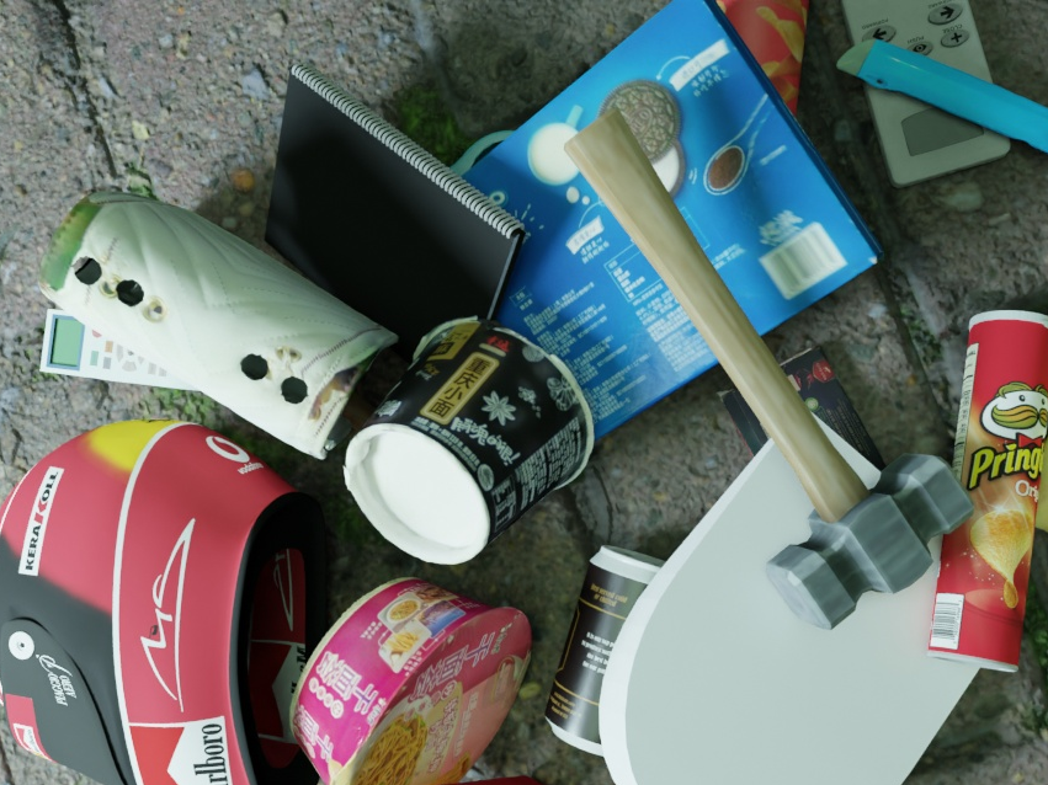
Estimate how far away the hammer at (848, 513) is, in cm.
65.3
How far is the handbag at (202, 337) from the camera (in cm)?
71.2
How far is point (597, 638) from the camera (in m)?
0.719
